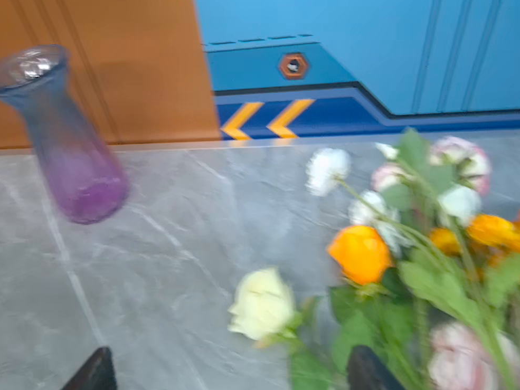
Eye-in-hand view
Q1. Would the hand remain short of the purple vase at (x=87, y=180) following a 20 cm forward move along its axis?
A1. Yes

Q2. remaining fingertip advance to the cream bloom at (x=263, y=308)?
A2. Approximately 19.1 cm

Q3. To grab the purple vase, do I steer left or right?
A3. Left

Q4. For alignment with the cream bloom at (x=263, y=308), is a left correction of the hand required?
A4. No

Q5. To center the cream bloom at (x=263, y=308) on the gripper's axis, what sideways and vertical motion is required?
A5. Right by 3.4 cm / down by 19.4 cm

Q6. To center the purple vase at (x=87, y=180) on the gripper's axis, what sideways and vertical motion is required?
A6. Left by 19.5 cm / down by 15.9 cm

